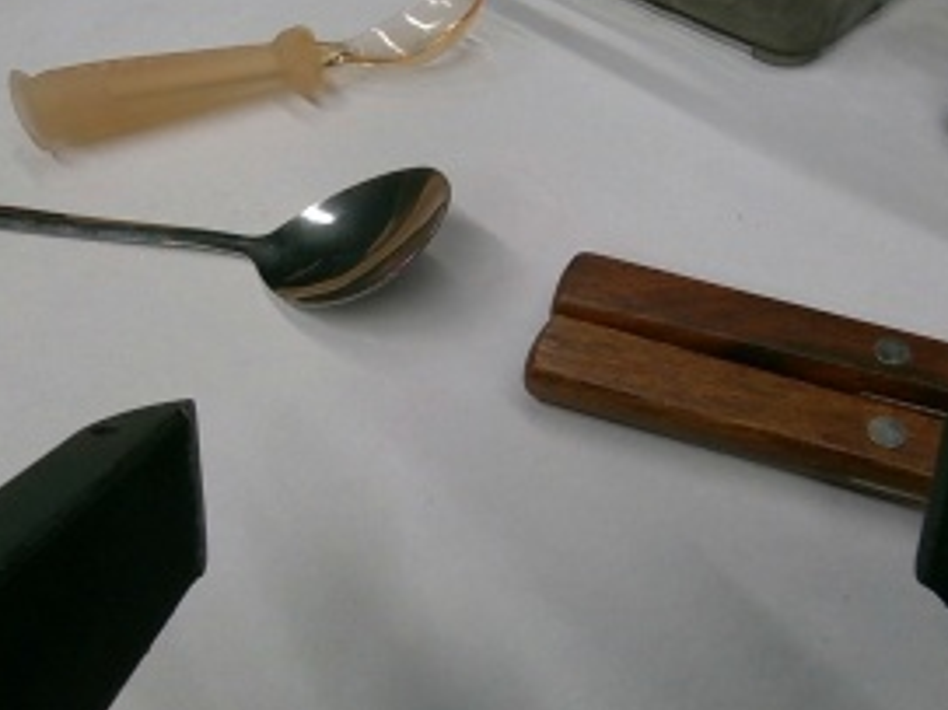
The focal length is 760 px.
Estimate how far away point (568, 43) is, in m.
0.21
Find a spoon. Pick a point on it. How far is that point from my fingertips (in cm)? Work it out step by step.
Where the fingertips would meet: at (542, 415), depth ~ 11.2 cm
Spoon: at (82, 103), depth ~ 19.5 cm
Ahead = object depth - fingertip depth = 19.5 - 11.2 = 8.3 cm
Right of the fingertips ~ -11.2 cm
Down from the fingertips ~ -7.6 cm
Distance = sqrt(ahead**2 + right**2 + down**2) = sqrt(8.3**2 + (-11.2)**2 + (-7.6)**2) = 15.9 cm
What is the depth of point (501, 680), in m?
0.12
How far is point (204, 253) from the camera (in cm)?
17.6
